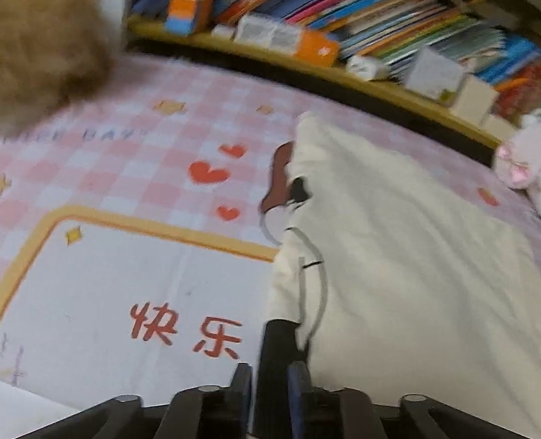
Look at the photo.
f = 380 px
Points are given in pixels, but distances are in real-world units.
Prompt: Length of the straight line joining pixel (x=369, y=229) and pixel (x=191, y=361)? Round it. Reply in plain English.
Response: That's roughly 16 cm.

Prompt: 80 cm — is pixel (x=426, y=194) closer than that to the camera? Write 1 for yes and 0 for no.
Response: 1

Prompt: I want to know how far pixel (x=531, y=277) is from the camera. Round it. Reply in plain English.
Response: It's about 31 cm away.

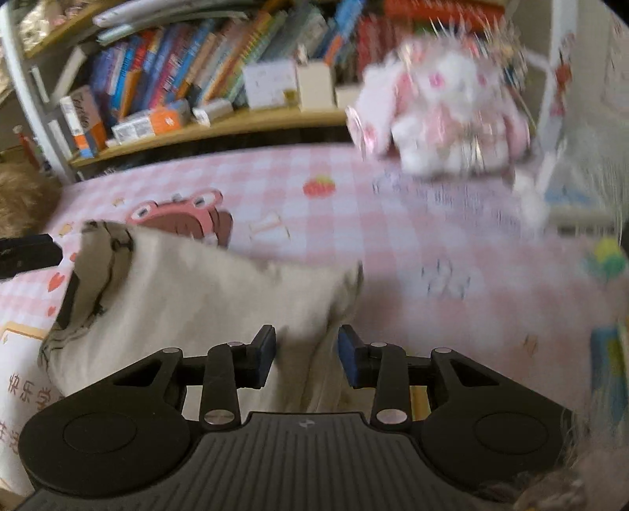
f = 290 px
Prompt: Length of the straight line joining pixel (x=251, y=139) and pixel (x=188, y=82)? Round it. Reply in plain English.
Response: That's roughly 17 cm.

Prompt: 20 cm — is pixel (x=188, y=82) closer than that to the camera? Write 1 for yes and 0 for no.
Response: 0

Prompt: I want to know how far pixel (x=210, y=168) is from the camera. Round it. Reply in plain English.
Response: It's about 40 cm away.

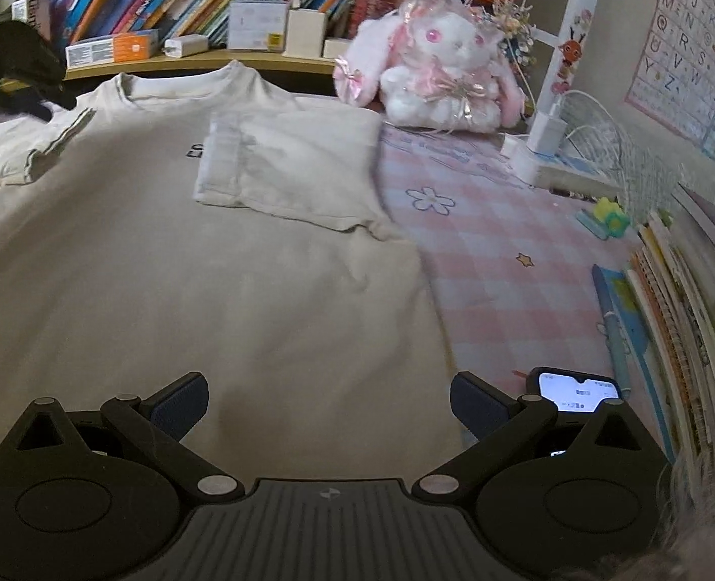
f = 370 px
Prompt: Length of the straight line joining pixel (x=137, y=321) and pixel (x=493, y=338)? Round it. Reply in plain English.
Response: That's roughly 21 cm.

Prompt: 59 cm — is pixel (x=398, y=136) closer than that to the camera? Write 1 for yes and 0 for no.
Response: 1

Prompt: I want to know how far pixel (x=519, y=229) is from the camera. Round it. Reply in plain English.
Response: It's about 32 cm away.

